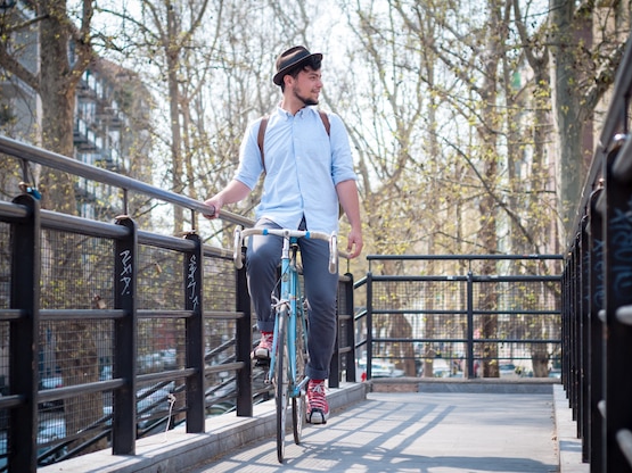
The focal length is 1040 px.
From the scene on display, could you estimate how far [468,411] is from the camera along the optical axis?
868 cm

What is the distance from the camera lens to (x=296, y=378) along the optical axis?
5554 millimetres

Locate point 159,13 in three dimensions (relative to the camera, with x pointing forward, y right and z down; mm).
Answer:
(26386, -3976, -5702)

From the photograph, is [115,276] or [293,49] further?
[293,49]

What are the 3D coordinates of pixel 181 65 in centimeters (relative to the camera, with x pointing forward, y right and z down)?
(2177, -282, -360)

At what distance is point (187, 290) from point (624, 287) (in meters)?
3.30

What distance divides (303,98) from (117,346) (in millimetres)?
1902

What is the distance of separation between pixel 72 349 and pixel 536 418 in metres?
4.26

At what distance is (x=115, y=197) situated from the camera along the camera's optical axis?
80.4 ft

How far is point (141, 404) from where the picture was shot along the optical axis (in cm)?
682

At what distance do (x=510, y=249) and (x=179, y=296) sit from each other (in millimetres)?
21589

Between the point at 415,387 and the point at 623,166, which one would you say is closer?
the point at 623,166

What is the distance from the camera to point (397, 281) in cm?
1204

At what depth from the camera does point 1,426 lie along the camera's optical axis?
3845mm

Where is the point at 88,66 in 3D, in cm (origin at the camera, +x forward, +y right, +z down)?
(1959, -431, -322)

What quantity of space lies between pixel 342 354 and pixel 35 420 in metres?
6.12

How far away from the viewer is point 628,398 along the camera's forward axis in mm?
2566

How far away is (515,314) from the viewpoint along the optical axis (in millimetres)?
12609

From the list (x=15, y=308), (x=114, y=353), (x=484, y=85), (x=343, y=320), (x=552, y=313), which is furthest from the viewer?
(x=484, y=85)

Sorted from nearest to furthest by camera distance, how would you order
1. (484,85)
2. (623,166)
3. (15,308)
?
(623,166) < (15,308) < (484,85)

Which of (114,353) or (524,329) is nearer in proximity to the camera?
(114,353)

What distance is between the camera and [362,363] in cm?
1310

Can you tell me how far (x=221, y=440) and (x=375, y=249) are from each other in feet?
82.6
